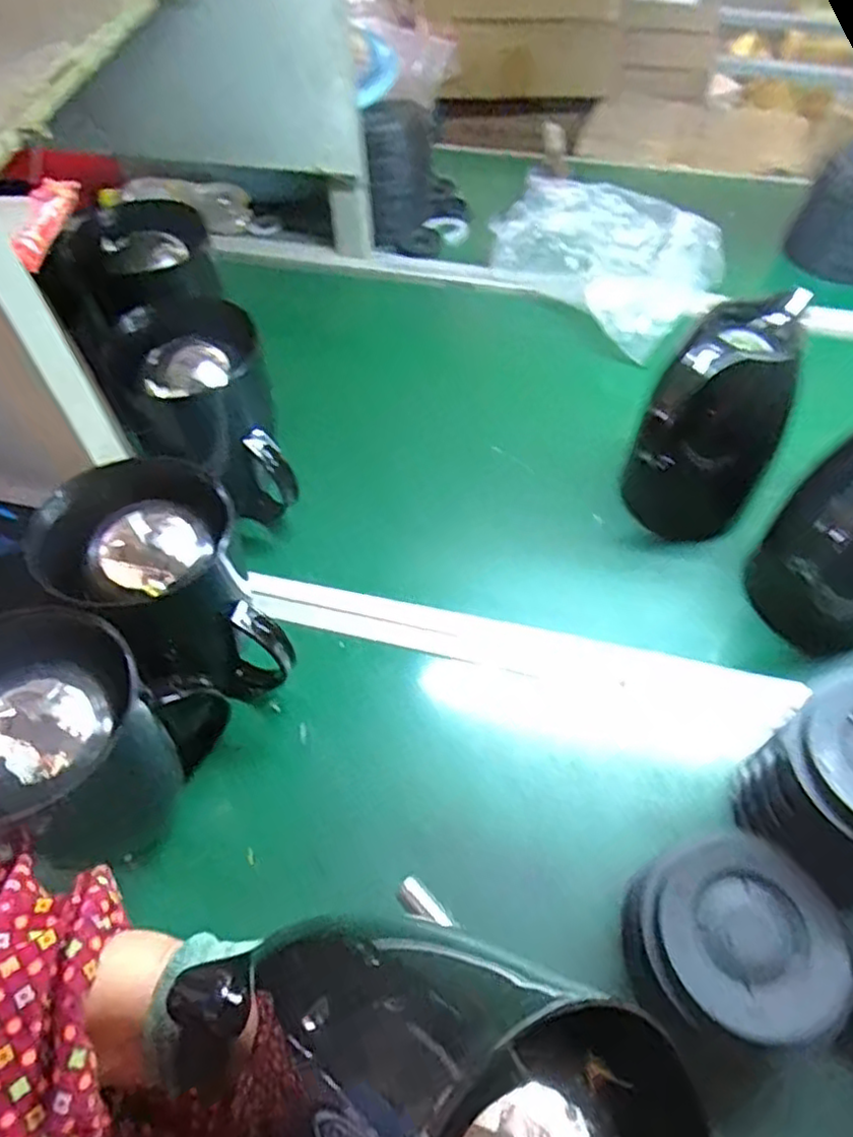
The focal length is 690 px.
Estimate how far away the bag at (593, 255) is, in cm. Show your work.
Edges: (529, 174), (712, 294)
Actual size ≈ 27.7 cm
Size in the image = √((712 − 529)² + (294 − 174)²) = 219 px
Depth = focal length × actual size / size in the image = 690 × 27.7 / 219 = 87.3 cm
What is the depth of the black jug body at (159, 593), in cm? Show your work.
Edges: (62, 486), (288, 676)
Actual size ≈ 22.4 cm
Size in the image = √((288 − 62)² + (676 − 486)²) = 295 px
Depth = focal length × actual size / size in the image = 690 × 22.4 / 295 = 52.4 cm
